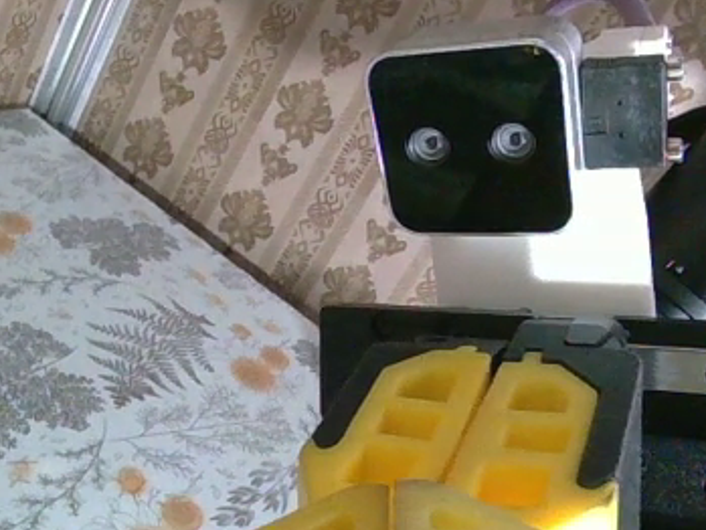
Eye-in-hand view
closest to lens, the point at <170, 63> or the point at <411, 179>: The point at <411, 179>.
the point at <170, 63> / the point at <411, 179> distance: 742 mm.
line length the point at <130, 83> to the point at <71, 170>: 138 mm.
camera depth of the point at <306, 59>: 793 mm.
